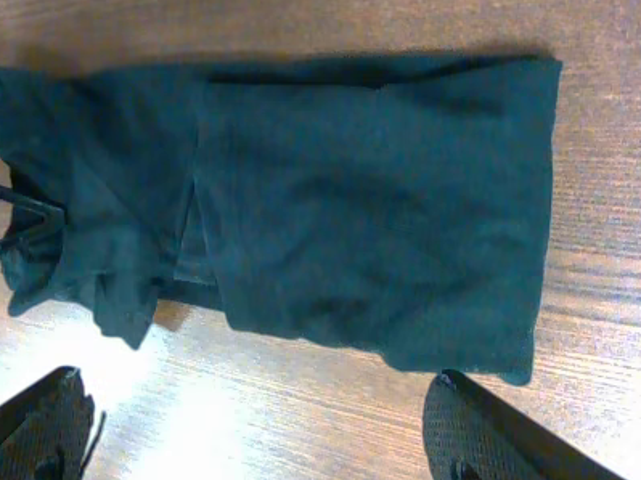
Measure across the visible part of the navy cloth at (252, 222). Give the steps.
Actual size ≈ 14.7 cm
Opposite edges: (244, 329), (264, 65)
Size in the image = √((264 - 244)² + (329 - 65)²) = 265 px
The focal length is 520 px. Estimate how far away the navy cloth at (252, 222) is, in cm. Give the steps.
Distance = focal length × actual size / size in the image = 520 × 14.7 / 265 = 28.8 cm
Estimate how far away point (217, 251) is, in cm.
28.8
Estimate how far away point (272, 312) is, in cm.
27.9
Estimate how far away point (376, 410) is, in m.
0.276
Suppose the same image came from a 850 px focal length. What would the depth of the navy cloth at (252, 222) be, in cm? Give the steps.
Distance = focal length × actual size / size in the image = 850 × 14.7 / 265 = 47.2 cm
